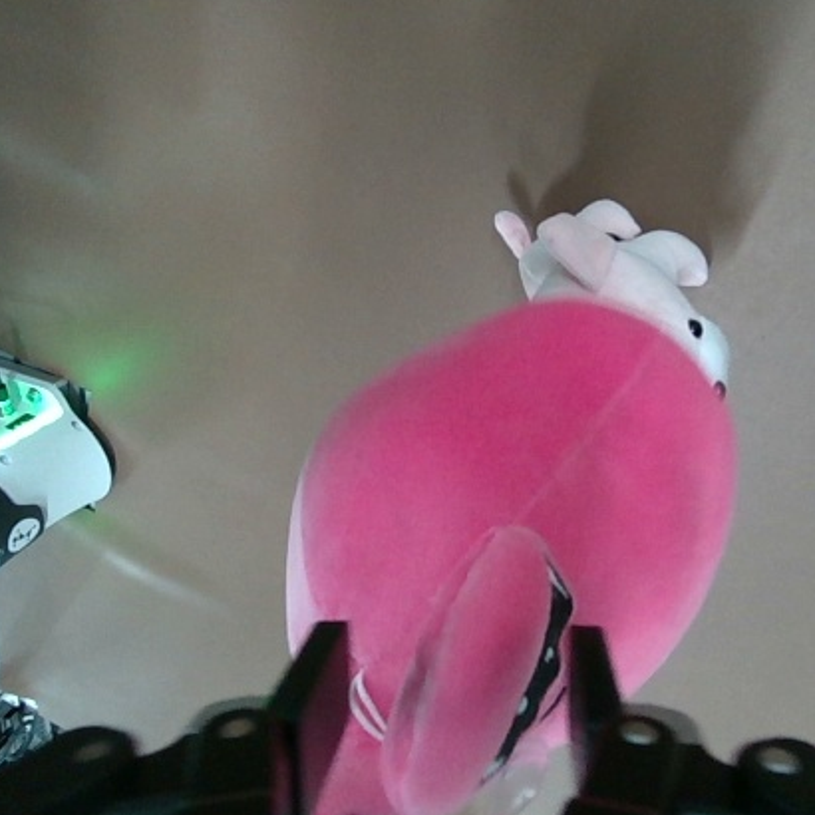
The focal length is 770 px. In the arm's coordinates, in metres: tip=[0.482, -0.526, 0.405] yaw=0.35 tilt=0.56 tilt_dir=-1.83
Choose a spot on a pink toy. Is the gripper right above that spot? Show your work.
Pink toy: pixel (527, 484)
Where the gripper would land: (455, 699)
Error right in the image: about 0.004 m
Error up in the image: about 0.032 m
Image right, in the arm's axes = (cos(yaw), sin(yaw)) = (cos(0.35), sin(0.35)) = (0.939, 0.343)
Image up, in the arm's axes = (-sin(yaw), cos(yaw)) = (-0.343, 0.939)
Move = error right * image right + error up * image up = 0.004 * (0.939, 0.343) + 0.032 * (-0.343, 0.939) = (-0.007, 0.031) m
Target = tip + move = (0.482, -0.526) + (-0.007, 0.031) = (0.475, -0.495) m
Distance to move = sqrt((-0.007)^2 + 0.031^2) = 0.032 m
Lined up (within 0.02 m)? 0.032 >= 0.02, so no
